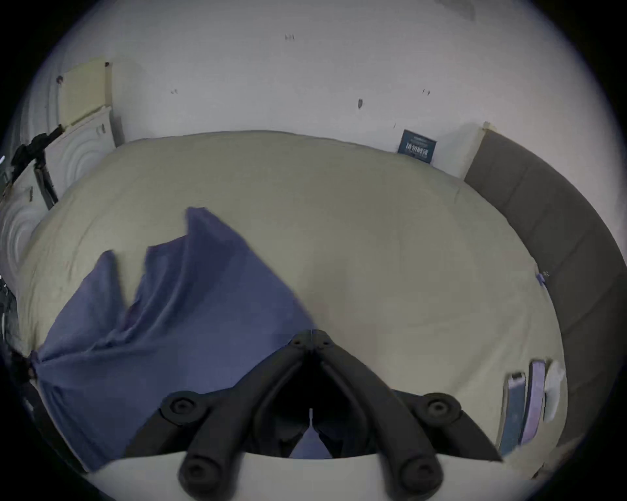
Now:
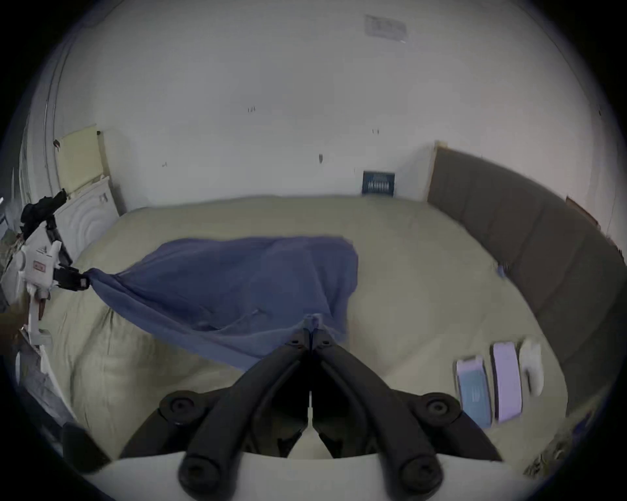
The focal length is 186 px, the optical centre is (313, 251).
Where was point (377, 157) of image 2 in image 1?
[422, 119]
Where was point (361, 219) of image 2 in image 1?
[409, 177]
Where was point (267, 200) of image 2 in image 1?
[289, 137]
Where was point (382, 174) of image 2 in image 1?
[423, 138]
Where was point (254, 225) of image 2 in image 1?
[274, 158]
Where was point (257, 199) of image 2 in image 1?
[276, 134]
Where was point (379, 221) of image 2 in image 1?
[429, 186]
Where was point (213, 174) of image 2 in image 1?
[225, 105]
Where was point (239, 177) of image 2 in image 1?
[257, 110]
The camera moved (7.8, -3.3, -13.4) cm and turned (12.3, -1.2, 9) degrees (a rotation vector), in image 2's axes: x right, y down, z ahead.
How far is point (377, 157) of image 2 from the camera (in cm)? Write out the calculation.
Same point in image 1: (422, 119)
Lens distortion: too large to triangulate
Estimated depth ≈ 82.5 cm
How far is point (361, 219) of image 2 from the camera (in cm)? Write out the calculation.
Same point in image 1: (409, 177)
Lens distortion: too large to triangulate
Estimated depth ≈ 59.4 cm
